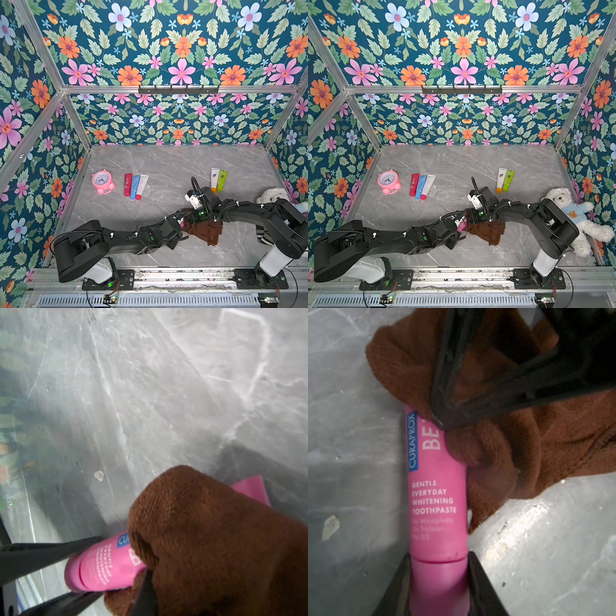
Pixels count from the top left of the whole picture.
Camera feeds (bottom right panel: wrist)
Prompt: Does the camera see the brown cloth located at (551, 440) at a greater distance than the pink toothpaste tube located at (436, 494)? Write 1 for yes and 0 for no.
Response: 1

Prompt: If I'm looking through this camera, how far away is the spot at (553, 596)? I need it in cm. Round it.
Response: 11 centimeters

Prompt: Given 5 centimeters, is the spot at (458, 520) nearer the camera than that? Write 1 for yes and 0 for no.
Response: 0

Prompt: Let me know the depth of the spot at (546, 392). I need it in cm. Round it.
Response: 6 centimeters

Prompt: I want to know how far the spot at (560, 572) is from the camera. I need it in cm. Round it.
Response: 11 centimeters

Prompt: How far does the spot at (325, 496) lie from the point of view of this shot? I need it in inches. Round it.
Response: 4 inches

